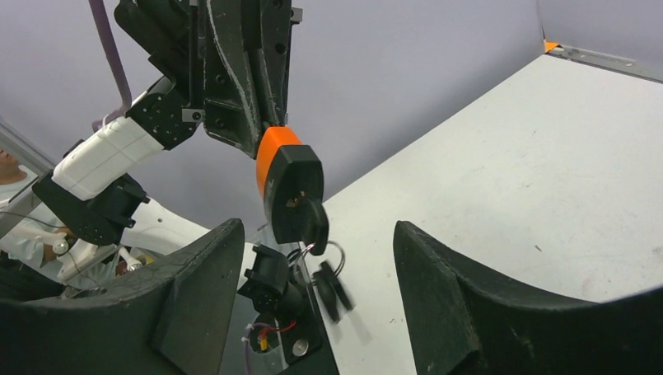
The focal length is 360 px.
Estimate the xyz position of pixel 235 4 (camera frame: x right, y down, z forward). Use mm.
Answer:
(-62, -117, 225)

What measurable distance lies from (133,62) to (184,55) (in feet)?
1.340

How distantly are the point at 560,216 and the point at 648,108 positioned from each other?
252mm

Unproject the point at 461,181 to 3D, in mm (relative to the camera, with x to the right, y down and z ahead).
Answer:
(247, -11, 683)

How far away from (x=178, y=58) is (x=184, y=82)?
1.06 inches

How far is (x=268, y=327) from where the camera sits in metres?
0.656

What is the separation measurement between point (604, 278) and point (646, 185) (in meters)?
0.160

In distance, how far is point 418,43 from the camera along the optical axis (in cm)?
77.2

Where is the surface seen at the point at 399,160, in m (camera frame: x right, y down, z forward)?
(0.155, -0.062, 0.824)

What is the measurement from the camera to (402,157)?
823mm

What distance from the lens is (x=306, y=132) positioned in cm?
80.9

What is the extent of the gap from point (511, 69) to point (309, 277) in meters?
0.691

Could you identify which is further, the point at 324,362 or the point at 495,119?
the point at 495,119

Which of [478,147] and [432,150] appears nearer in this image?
[478,147]

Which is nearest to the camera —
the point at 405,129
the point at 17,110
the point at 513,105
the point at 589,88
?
the point at 17,110

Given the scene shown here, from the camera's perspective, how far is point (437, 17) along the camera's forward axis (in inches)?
29.75

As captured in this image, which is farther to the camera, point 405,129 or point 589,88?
point 405,129

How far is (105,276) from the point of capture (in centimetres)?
137.8

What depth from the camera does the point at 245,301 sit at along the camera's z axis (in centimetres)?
75.5

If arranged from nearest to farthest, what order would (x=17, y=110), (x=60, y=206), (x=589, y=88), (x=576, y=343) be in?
(x=576, y=343) → (x=60, y=206) → (x=17, y=110) → (x=589, y=88)

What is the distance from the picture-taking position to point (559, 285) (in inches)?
18.52

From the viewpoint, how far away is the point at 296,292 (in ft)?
2.118

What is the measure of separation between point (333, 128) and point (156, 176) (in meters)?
0.405
